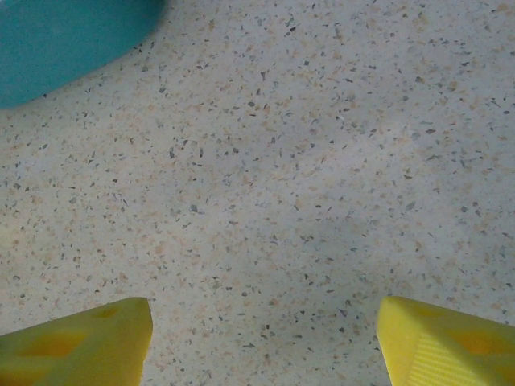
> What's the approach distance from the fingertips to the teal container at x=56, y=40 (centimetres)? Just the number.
8.7
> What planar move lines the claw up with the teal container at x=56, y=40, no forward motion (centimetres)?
left: 9.2; up: 7.3
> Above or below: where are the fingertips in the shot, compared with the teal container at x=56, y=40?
below
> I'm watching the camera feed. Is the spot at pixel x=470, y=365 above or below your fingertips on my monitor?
below
